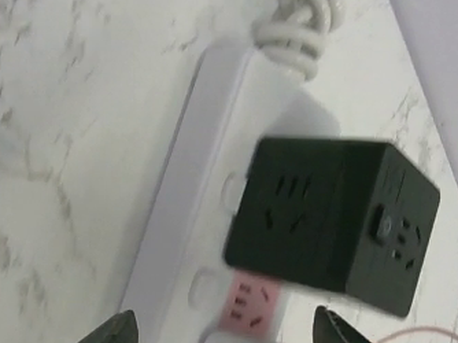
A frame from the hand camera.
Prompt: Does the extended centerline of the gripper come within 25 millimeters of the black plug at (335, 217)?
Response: No.

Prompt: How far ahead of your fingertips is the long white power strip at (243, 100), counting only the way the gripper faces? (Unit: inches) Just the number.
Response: 4.1

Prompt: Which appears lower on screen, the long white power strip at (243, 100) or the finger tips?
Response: The finger tips.

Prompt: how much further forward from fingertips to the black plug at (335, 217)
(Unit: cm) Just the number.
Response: 5.3

